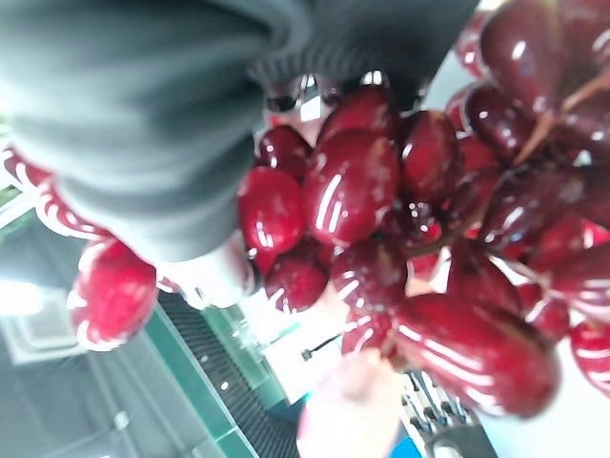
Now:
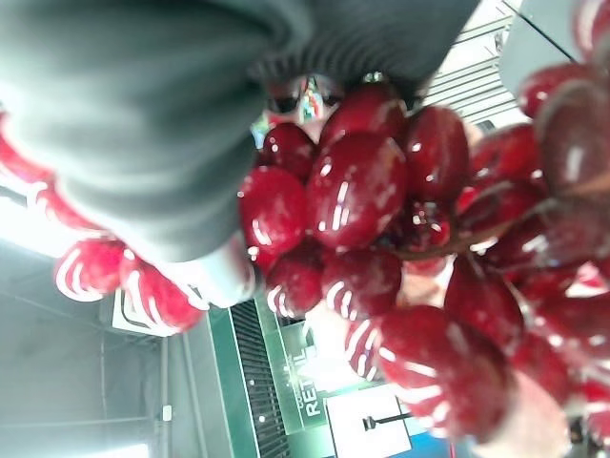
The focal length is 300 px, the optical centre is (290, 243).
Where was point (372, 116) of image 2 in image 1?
moved
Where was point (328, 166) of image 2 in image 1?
moved
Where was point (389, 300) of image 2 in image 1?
on the gripper
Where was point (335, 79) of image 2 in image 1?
on the gripper
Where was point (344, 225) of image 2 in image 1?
moved
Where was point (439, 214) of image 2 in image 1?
moved
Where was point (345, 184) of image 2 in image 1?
moved
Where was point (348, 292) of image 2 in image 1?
moved
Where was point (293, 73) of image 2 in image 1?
on the gripper
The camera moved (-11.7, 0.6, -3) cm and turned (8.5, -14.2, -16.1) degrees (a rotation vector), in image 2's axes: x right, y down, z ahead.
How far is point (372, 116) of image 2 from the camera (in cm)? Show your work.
In image 1: it moved, so can't triangulate
Estimated depth ~ 8.1 cm
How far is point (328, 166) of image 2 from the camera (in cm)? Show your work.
In image 1: it moved, so can't triangulate
Estimated depth ~ 7.5 cm
